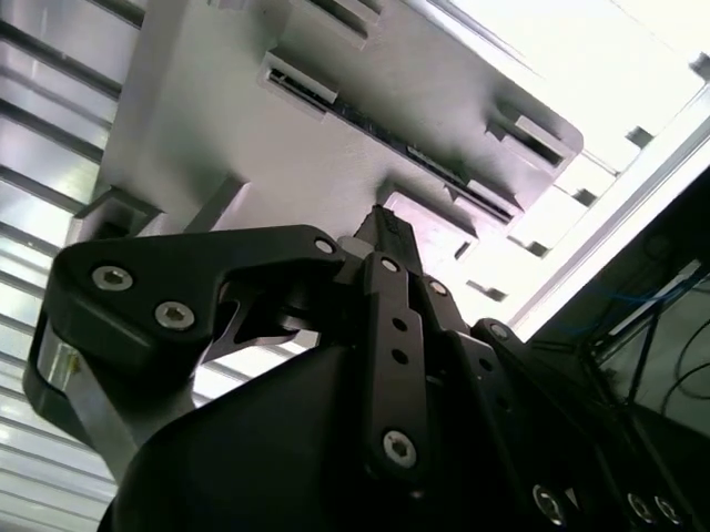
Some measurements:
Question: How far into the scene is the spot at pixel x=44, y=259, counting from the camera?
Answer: 28.5 cm

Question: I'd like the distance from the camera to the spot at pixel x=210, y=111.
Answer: 22.4 cm

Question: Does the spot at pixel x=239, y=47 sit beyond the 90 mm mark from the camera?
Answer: Yes

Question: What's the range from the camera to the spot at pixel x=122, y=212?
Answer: 24.5 cm

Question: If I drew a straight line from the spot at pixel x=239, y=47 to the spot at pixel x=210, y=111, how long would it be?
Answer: 3.5 cm

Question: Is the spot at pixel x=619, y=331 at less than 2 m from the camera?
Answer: Yes

